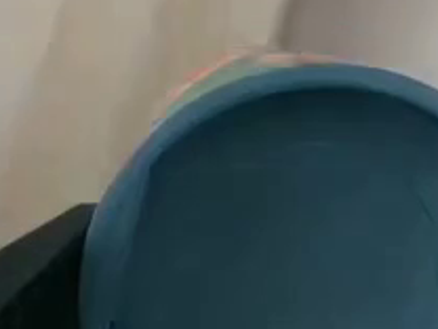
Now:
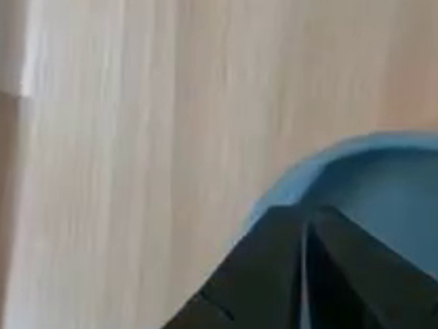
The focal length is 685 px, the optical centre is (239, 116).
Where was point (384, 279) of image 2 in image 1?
on the gripper
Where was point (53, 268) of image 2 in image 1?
out of view
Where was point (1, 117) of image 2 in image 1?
out of view
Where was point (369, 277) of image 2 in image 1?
on the gripper
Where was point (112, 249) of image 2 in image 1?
out of view
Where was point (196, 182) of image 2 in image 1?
out of view
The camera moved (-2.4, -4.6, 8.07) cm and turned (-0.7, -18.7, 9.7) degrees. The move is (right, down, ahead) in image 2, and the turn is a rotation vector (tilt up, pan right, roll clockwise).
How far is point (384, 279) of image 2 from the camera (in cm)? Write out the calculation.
Same point in image 1: it moves with the camera, so can't triangulate
Depth ~ 7.8 cm
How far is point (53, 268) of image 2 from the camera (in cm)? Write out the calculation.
Same point in image 1: out of view, so can't triangulate
Depth ~ 22.3 cm
